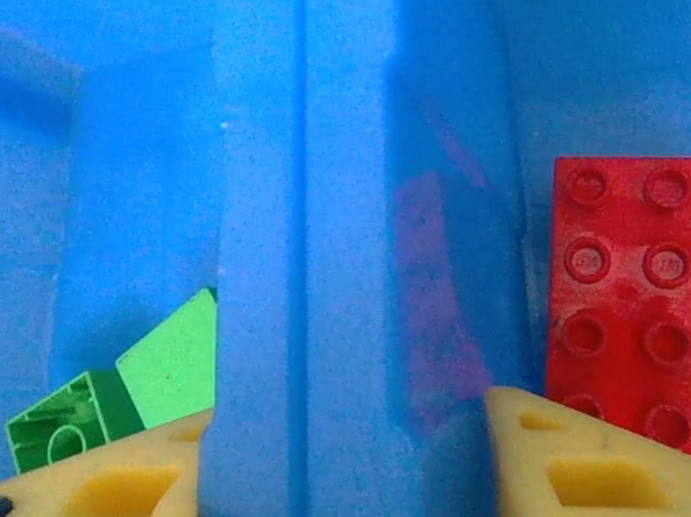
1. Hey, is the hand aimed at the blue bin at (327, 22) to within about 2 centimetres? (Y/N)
N
